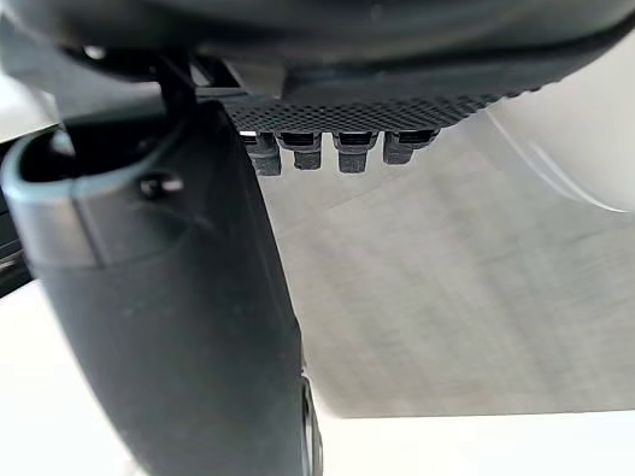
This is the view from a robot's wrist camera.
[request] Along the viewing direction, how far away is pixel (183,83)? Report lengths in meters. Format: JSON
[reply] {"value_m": 0.053}
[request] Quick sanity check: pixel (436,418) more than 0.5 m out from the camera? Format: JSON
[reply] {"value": true}
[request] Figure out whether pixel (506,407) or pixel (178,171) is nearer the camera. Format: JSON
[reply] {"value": "pixel (178,171)"}
